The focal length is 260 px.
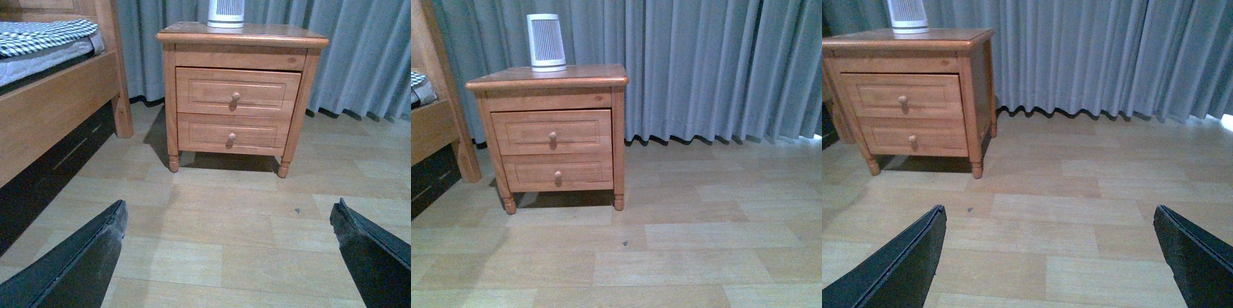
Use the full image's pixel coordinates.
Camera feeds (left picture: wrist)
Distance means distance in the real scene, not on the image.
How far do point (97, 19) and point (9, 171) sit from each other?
611 mm

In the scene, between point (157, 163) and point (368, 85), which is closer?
point (157, 163)

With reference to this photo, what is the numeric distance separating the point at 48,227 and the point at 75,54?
1.621ft

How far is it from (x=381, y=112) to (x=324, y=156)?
498 millimetres

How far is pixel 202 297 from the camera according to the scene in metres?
0.562

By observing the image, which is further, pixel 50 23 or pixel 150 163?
pixel 150 163

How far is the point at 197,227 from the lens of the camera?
0.729 meters

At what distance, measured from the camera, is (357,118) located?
1439mm

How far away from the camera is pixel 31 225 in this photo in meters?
0.704

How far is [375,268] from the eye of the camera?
78 millimetres

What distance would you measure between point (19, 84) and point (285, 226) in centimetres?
76.3

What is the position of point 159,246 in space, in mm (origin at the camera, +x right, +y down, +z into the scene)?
(-120, 233, 673)

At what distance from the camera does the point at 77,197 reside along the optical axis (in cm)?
81.6

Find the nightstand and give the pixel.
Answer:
(244, 39)

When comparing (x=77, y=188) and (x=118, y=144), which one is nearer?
(x=77, y=188)

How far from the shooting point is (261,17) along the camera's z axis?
108.0 cm

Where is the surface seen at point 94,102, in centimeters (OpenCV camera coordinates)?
(-34.9, -17.5, 80.6)

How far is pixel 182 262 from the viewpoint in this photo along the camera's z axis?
63.4 centimetres
